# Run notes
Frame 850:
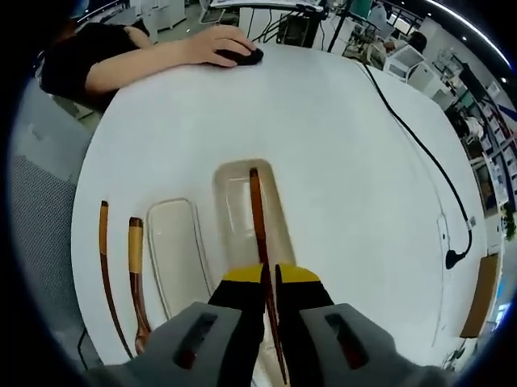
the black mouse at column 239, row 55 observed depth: 220 mm
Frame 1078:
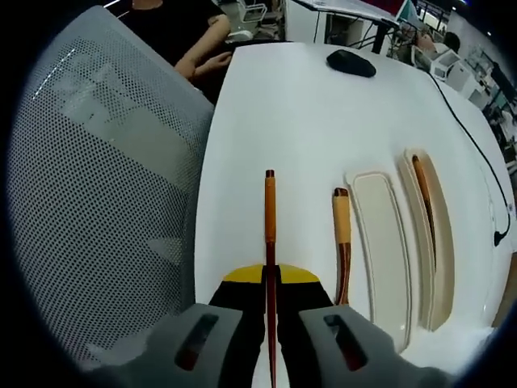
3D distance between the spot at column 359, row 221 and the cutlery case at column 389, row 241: 44 mm
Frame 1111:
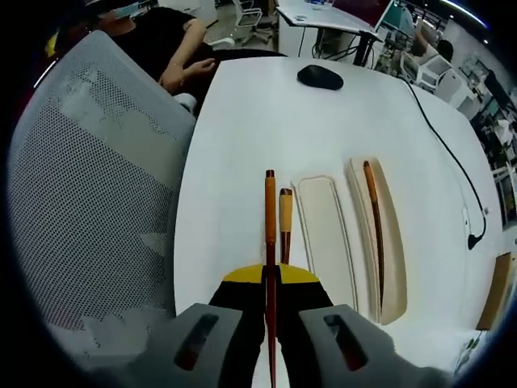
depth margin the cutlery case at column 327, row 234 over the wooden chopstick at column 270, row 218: 60 mm
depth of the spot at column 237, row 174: 232 mm
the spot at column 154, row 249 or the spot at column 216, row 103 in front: the spot at column 154, row 249
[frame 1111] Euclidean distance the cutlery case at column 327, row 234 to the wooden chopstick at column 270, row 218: 99 mm
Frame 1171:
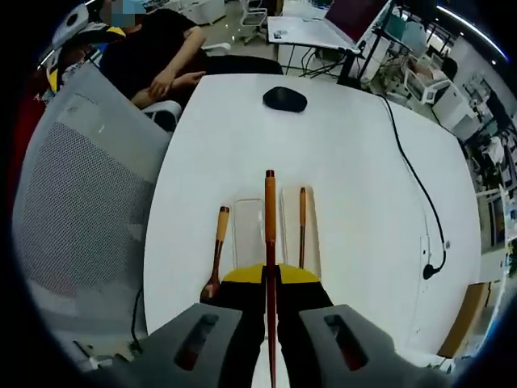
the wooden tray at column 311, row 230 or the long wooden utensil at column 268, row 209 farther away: the wooden tray
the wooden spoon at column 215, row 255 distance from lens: 240 mm
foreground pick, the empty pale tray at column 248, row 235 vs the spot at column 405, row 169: the empty pale tray at column 248, row 235
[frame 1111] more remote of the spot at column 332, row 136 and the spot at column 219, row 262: the spot at column 332, row 136
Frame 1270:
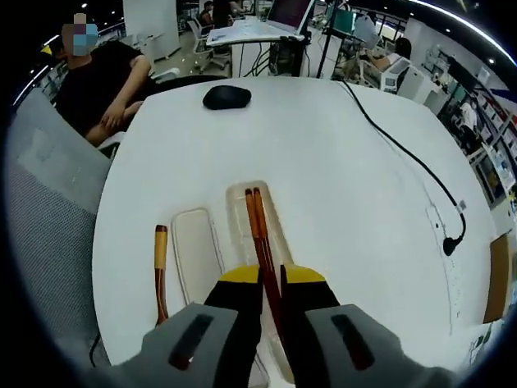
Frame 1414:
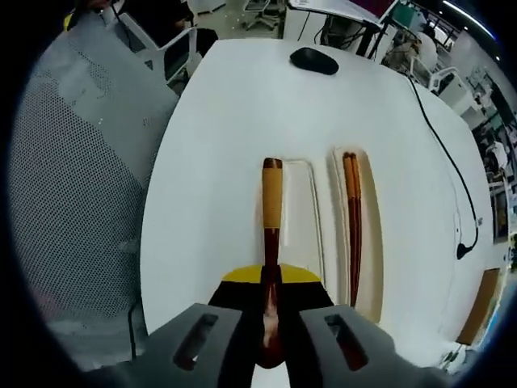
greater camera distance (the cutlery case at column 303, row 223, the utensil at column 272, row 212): the cutlery case
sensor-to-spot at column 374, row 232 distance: 170 mm
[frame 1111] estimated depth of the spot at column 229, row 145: 251 mm
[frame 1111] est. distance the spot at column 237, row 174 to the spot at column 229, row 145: 52 mm
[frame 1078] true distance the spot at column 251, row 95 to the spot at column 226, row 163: 122 mm
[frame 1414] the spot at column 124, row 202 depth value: 182 mm
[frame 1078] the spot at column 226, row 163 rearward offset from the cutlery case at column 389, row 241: 51 mm
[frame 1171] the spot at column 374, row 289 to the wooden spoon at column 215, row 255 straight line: 286 mm
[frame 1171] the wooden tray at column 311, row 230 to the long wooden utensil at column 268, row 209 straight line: 143 mm
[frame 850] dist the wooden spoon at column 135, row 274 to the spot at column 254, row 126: 206 mm
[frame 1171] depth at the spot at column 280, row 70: 718 mm
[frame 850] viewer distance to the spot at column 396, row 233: 161 mm
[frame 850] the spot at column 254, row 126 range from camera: 191 mm
